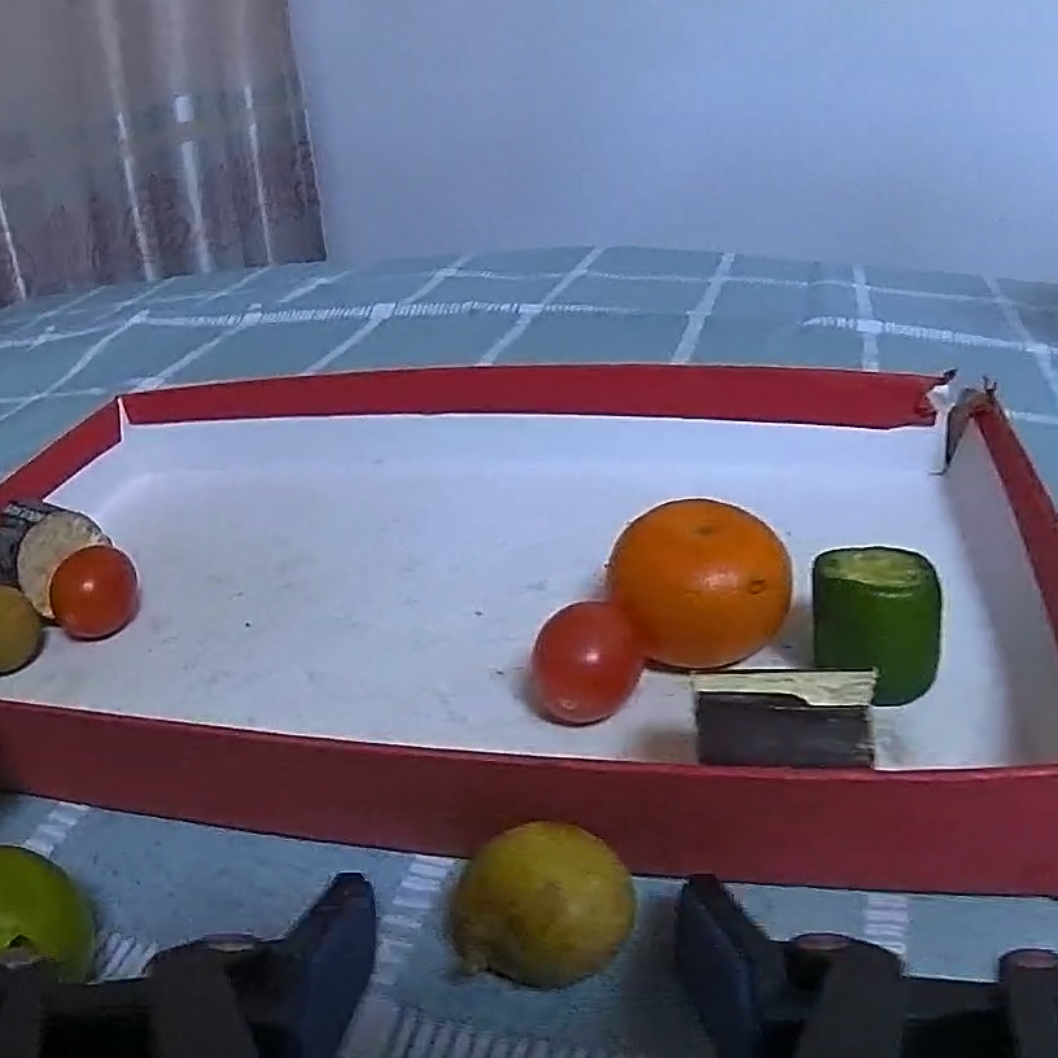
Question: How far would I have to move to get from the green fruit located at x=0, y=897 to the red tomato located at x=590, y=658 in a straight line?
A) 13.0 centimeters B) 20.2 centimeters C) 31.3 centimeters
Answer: A) 13.0 centimeters

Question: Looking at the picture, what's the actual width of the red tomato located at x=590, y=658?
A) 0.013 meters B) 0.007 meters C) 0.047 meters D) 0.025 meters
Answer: D) 0.025 meters

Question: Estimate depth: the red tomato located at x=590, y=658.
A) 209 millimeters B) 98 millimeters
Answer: A) 209 millimeters

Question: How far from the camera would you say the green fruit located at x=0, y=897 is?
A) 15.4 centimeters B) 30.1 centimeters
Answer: A) 15.4 centimeters

